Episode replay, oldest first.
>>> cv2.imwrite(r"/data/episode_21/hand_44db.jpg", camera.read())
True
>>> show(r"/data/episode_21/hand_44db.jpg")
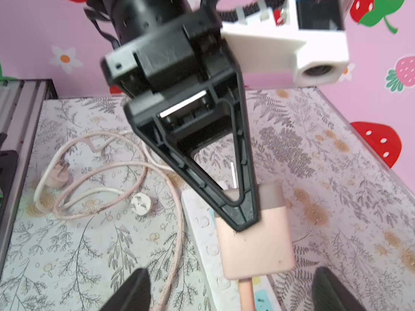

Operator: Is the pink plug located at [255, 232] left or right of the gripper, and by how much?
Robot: right by 1.5 cm
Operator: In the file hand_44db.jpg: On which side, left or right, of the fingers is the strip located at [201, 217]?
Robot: left
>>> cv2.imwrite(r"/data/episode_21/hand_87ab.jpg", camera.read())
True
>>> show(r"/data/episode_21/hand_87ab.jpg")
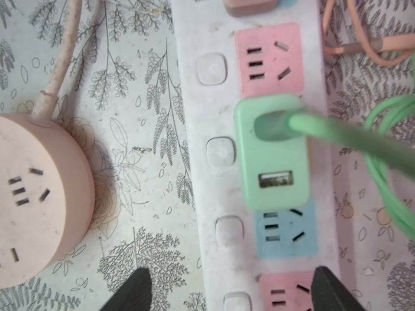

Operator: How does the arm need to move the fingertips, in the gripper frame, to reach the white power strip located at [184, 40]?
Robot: left by 2.3 cm, then up by 7.3 cm, then forward by 8.1 cm
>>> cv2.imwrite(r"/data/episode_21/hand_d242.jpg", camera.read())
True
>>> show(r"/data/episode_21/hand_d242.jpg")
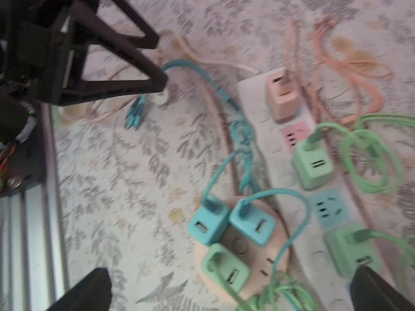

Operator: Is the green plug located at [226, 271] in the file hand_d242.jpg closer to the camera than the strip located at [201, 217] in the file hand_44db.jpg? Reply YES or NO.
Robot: YES
